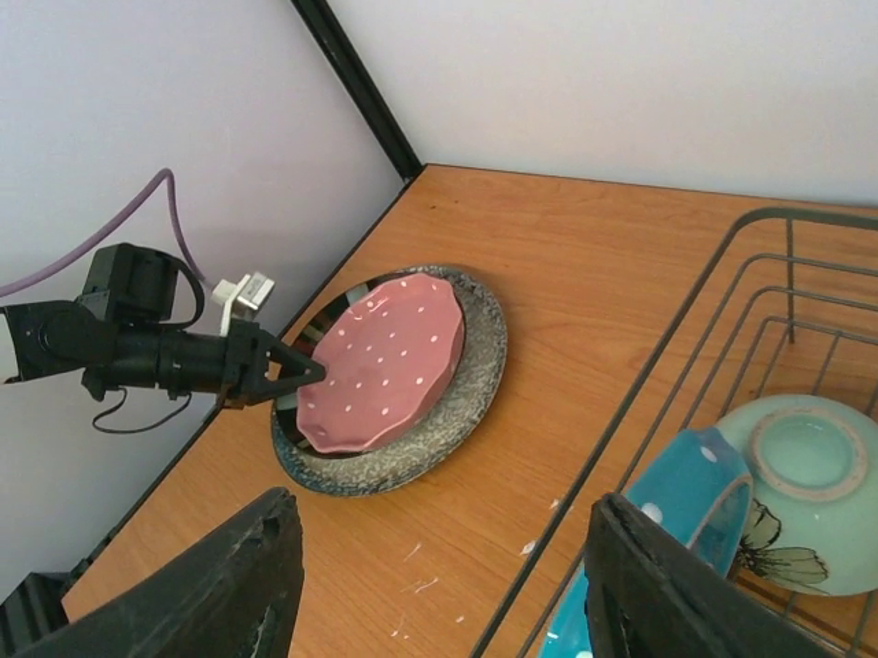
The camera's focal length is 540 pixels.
### From the camera's perspective, does the pale green bowl at [810, 448] sit right or left of the hand?
right

### Would a straight-line move of 57 cm from the gripper's fingertips be enough to reach the dish rack at [775, 318]?
yep

### Using the grey speckled plate at [364, 473] as the anchor, say whether the pale green bowl at [810, 448] is right or left of it in the image.
right

